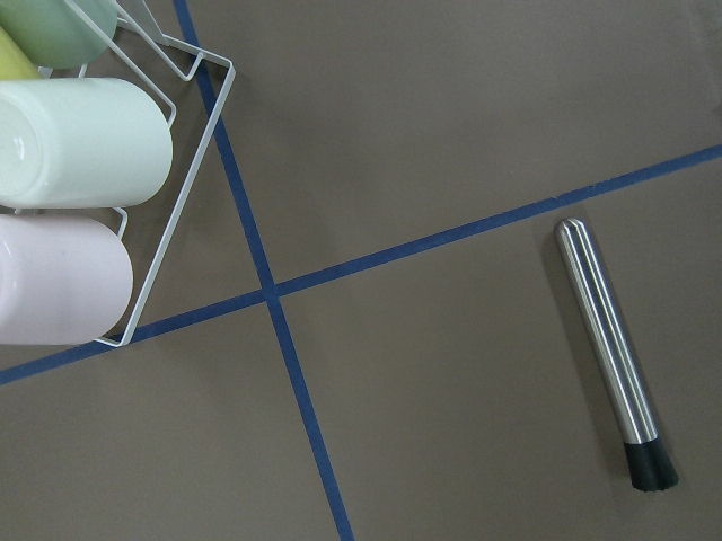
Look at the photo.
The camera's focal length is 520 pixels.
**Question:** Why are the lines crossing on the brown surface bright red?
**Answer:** The crossing lines are actually blue, not red.

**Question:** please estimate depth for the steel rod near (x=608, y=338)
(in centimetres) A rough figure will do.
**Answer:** 40

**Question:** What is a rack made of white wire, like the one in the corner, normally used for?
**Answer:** Holding or organizing items

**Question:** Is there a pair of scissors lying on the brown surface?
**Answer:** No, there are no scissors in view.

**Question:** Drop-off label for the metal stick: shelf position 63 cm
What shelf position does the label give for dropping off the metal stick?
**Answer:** The label gives a shelf position of 63 cm.

